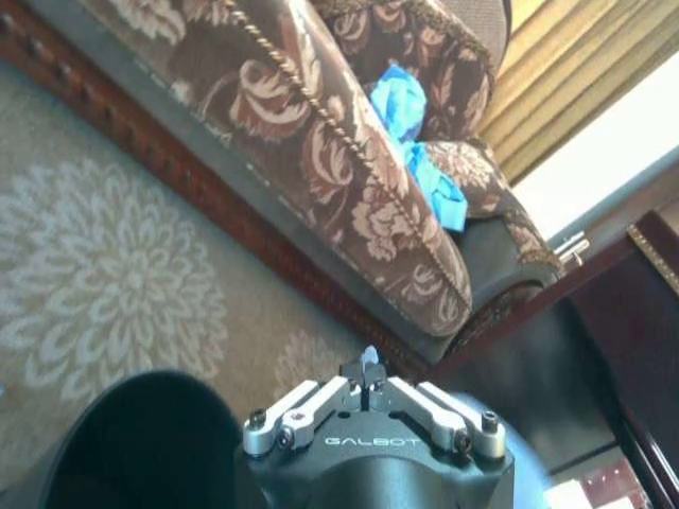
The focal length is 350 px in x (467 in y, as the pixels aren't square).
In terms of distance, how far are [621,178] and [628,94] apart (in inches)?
28.97

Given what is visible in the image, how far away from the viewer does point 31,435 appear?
47.3 centimetres

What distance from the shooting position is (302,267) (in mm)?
970

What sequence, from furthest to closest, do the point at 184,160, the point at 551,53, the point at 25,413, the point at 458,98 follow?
the point at 551,53 → the point at 458,98 → the point at 184,160 → the point at 25,413

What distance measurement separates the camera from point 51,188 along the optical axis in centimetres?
62.7

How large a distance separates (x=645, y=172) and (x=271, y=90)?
2.531 m

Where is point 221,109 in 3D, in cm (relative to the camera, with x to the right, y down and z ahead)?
(-21.9, -19.8, 61.2)

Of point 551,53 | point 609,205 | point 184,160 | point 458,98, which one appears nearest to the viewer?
point 184,160

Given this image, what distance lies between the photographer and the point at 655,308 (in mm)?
548

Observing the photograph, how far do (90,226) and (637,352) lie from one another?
971 millimetres

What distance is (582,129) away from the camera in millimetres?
2685

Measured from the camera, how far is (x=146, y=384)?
37.5 centimetres

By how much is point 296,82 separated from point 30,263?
0.495 m

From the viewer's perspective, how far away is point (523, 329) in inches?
25.75

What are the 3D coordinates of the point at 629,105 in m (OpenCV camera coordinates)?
(2.039, -0.817, 2.455)

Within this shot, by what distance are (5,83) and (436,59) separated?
4.197ft

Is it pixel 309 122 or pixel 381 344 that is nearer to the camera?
pixel 309 122

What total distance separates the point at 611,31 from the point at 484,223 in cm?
202.4

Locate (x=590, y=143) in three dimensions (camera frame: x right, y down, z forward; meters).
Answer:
(1.803, -0.628, 2.516)

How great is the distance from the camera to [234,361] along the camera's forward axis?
820mm

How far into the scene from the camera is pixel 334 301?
1.073 m

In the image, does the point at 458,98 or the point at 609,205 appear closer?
the point at 458,98

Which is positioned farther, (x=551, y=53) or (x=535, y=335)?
(x=551, y=53)
